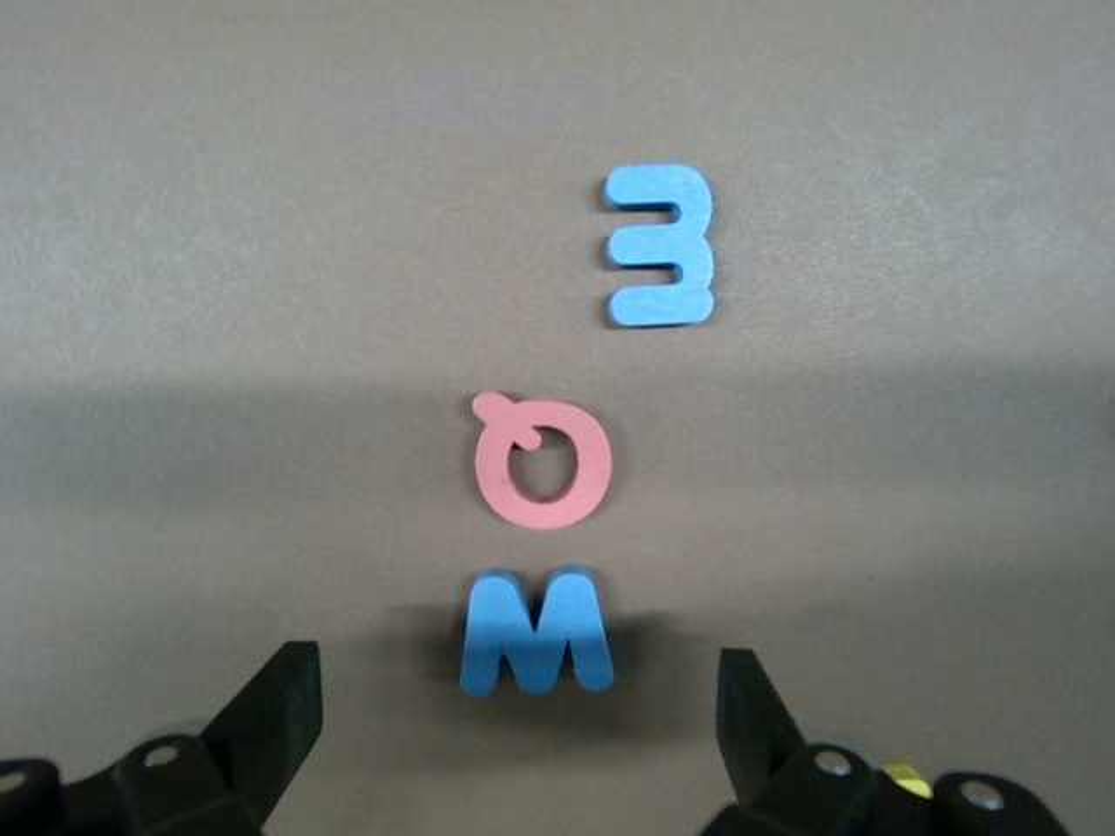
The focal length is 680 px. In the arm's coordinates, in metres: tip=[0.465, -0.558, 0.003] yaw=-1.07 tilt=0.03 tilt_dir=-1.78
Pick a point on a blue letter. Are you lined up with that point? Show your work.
Blue letter: at (500, 631)
Spot straight below the gripper: (521, 671)
Error right in the image ≈ -0.005 m
Error up in the image ≈ 0.011 m
Image right, in the arm's axes = (cos(yaw), sin(yaw)) = (cos(-1.07), sin(-1.07)) = (0.480, -0.877)
Image up, in the arm's axes = (-sin(yaw), cos(yaw)) = (0.877, 0.480)
Move = error right × image right + error up × image up = -0.005 × (0.480, -0.877) + 0.011 × (0.877, 0.480) = (0.007, 0.010) m
Goal = tip + move = (0.465, -0.558) + (0.007, 0.010) = (0.472, -0.548) m
Distance to move = √(0.007² + 0.010²) = 0.012 m
Lined up (within 0.02 m)? 0.012 < 0.02, so yes
